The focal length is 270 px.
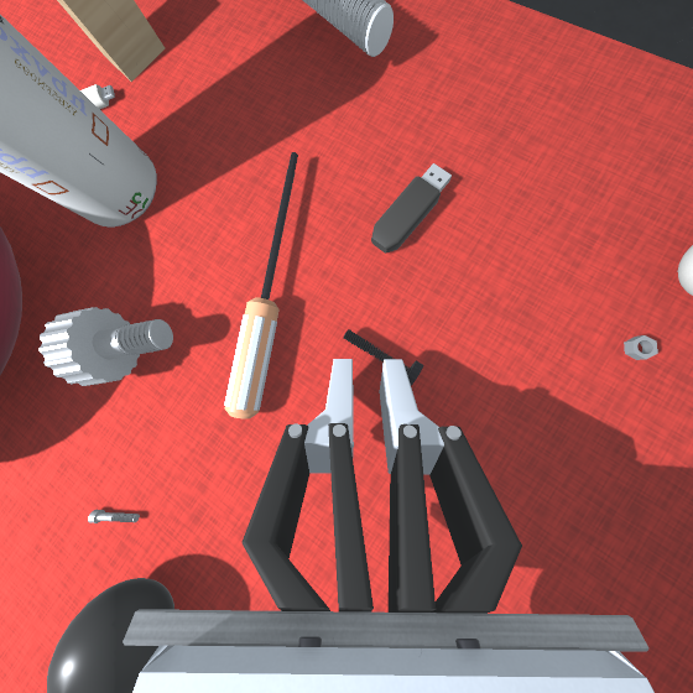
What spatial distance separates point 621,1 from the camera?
90.4cm

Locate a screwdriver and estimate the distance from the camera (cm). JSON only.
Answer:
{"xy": [258, 328], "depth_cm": 13.5}

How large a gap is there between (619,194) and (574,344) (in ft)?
0.26

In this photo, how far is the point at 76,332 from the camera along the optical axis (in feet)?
0.41

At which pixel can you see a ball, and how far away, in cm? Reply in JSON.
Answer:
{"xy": [100, 639], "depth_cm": 10.8}

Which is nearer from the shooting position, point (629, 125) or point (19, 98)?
point (19, 98)

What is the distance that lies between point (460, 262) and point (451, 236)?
0.60 inches

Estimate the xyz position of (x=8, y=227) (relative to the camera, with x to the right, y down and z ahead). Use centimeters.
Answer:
(-22.2, -7.8, 18.0)

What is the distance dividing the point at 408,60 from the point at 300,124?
0.07 metres

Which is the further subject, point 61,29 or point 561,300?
point 61,29

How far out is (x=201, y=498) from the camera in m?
0.15

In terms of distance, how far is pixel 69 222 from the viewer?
0.17m

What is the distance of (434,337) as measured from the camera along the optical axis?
5.56 inches

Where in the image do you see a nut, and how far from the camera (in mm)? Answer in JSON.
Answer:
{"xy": [646, 348], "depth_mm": 128}

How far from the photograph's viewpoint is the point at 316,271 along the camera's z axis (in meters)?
0.15

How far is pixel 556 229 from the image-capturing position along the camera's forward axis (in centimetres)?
14.0

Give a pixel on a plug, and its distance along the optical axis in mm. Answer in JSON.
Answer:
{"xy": [410, 209], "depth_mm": 139}

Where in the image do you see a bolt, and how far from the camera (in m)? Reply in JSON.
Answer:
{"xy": [381, 355], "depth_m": 0.134}

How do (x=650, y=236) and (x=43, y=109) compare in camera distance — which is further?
(x=650, y=236)

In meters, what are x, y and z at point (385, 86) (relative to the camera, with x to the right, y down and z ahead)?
(0.023, -0.152, 0.160)

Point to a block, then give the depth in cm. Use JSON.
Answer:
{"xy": [118, 32], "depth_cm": 16.2}

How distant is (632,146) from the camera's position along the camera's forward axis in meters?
0.14
